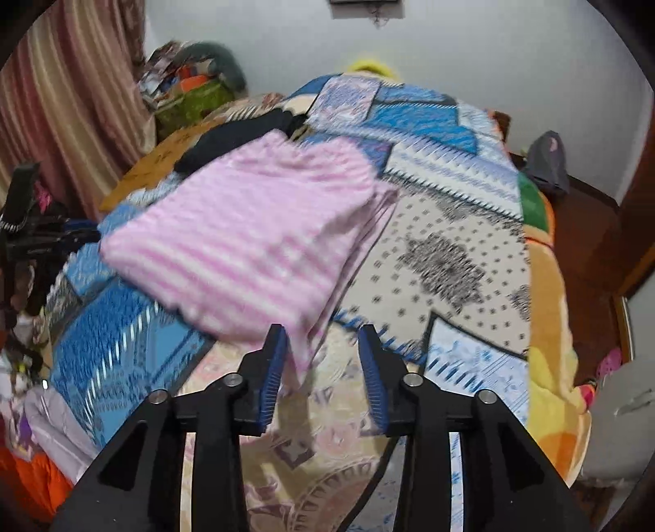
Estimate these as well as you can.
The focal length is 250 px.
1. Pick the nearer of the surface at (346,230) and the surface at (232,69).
The surface at (346,230)
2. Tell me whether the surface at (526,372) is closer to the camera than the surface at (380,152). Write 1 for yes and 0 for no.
1
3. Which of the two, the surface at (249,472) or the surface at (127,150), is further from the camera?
The surface at (127,150)
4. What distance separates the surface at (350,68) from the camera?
115.7 centimeters
